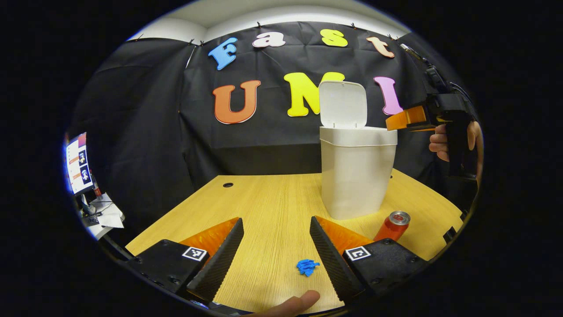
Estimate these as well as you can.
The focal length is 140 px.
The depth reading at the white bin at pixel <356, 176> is 30.3 cm.
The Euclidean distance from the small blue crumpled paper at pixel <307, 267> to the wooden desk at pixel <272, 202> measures 30.3 cm.
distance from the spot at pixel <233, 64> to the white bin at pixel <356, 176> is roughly 103.3 cm
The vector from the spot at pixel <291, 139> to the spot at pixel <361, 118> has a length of 39.8 cm.
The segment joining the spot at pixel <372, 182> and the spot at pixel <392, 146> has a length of 11.9 cm.
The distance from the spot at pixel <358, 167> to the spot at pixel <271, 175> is 52.9 cm.
